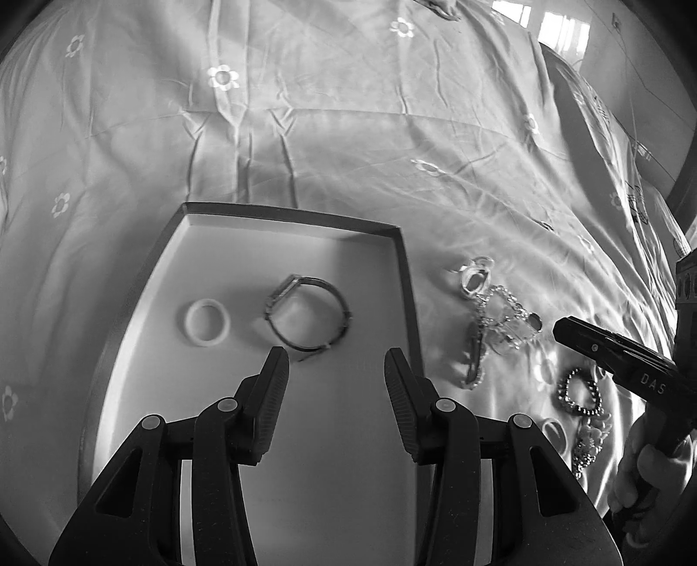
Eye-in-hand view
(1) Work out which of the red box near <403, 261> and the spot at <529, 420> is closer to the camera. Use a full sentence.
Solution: Between the red box near <403, 261> and the spot at <529, 420>, the one that comes first in depth is the spot at <529, 420>.
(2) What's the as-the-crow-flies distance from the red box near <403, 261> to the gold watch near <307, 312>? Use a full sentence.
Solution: The Euclidean distance from the red box near <403, 261> to the gold watch near <307, 312> measures 90 millimetres.
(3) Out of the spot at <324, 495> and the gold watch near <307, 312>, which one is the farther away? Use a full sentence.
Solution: In terms of distance to the camera, between the spot at <324, 495> and the gold watch near <307, 312> the larger belongs to the gold watch near <307, 312>.
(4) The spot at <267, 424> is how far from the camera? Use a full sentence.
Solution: The depth of the spot at <267, 424> is 76 millimetres.
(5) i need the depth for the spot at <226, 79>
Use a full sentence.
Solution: The spot at <226, 79> appears at a camera distance of 269 millimetres.
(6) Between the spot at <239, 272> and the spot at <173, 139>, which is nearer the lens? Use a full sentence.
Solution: When the spot at <173, 139> and the spot at <239, 272> are compared by distance to the camera, the closer is the spot at <239, 272>.
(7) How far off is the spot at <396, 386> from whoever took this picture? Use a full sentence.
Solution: In this image, the depth of the spot at <396, 386> is roughly 94 millimetres.
